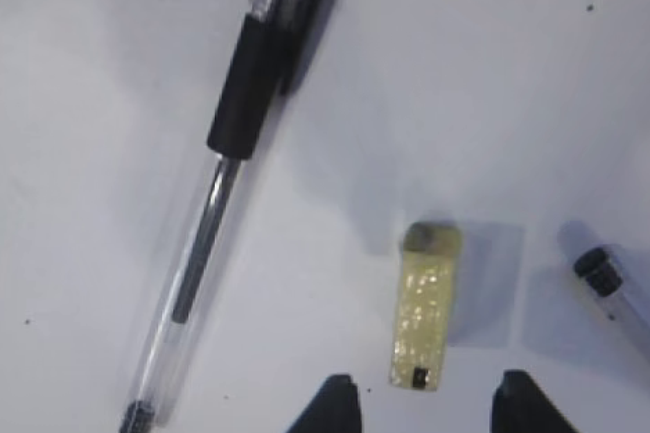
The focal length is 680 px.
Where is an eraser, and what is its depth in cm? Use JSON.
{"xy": [426, 304], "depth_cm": 14.4}
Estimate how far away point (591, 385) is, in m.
0.169
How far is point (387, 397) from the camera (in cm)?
17.6
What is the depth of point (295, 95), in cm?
15.2
